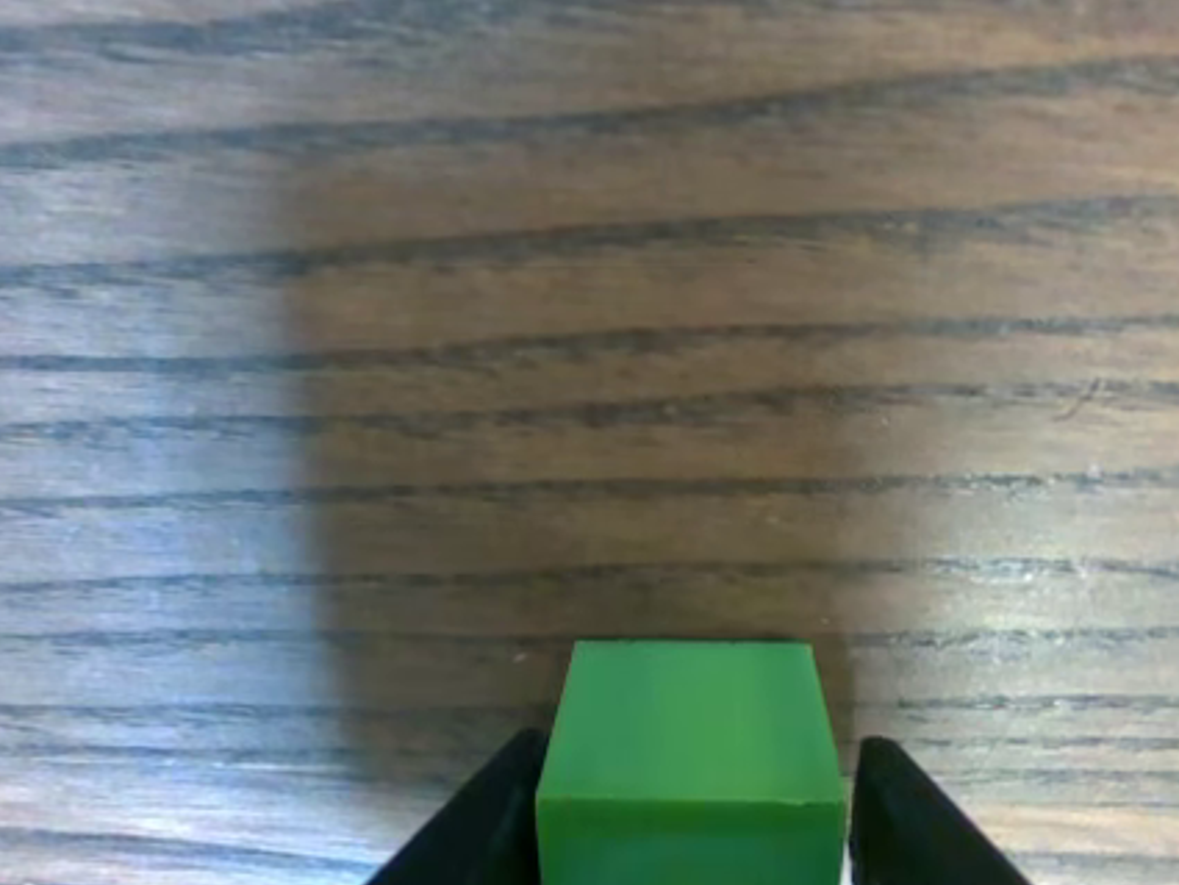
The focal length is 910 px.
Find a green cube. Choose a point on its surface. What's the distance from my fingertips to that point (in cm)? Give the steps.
Where the fingertips would meet: at (709, 773), depth: about 9.8 cm
Green cube: at (689, 786), depth: about 7.6 cm
Ahead = object depth - fingertip depth = 7.6 - 9.8 = -2.2 cm
Right of the fingertips: about -0.2 cm
Down from the fingertips: about -0.5 cm
Straight-line distance = sqrt(ahead^2 + right^2 + down^2) = sqrt((-2.2)^2 + (-0.2)^2 + (-0.5)^2) = 2.3 cm
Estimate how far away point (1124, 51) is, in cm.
8.0
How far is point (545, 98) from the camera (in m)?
0.08
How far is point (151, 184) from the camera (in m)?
0.08
